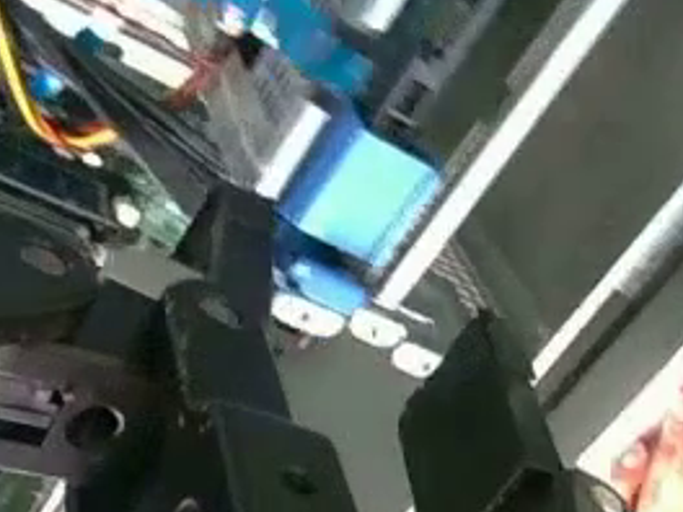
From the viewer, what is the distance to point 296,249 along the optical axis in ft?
0.777

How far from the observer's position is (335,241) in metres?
0.234

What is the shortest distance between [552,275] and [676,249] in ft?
0.176

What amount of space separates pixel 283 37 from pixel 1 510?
274 mm

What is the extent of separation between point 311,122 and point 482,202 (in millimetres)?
129

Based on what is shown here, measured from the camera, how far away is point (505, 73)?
22.8 cm

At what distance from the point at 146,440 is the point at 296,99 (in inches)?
5.64

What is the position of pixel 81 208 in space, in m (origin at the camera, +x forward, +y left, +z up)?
(0.344, 0.087, 0.016)

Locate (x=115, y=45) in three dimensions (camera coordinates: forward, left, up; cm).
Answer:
(30.2, 6.6, 6.1)

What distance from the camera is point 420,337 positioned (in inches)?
10.15

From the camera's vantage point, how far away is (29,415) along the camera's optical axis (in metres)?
0.109

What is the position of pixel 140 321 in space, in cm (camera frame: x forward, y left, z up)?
(11.5, 2.3, -0.8)

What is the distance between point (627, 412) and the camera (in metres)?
0.261

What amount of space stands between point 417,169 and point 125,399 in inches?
5.09

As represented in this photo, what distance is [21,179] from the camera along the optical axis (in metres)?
0.335

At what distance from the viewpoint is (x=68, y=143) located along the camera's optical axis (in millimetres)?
325

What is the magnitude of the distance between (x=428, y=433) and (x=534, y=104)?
105 millimetres

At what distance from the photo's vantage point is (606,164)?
28.9 cm
